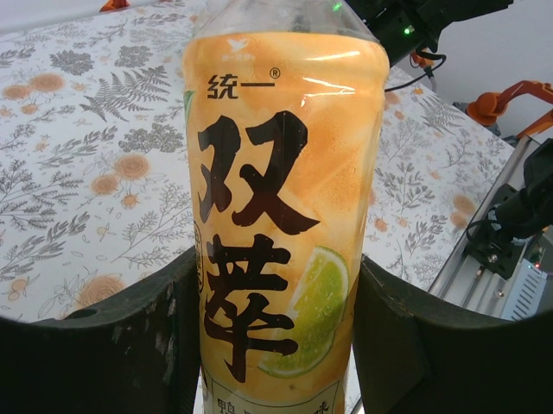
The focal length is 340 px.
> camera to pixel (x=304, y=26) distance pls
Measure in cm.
7.7 centimetres
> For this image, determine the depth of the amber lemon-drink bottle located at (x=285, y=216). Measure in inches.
3.3 inches
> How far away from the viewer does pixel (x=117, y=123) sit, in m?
0.469 metres
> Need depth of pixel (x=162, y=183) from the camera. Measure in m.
0.432 metres
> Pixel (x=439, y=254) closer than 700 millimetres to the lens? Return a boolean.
true
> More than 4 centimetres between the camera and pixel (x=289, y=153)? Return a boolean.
true
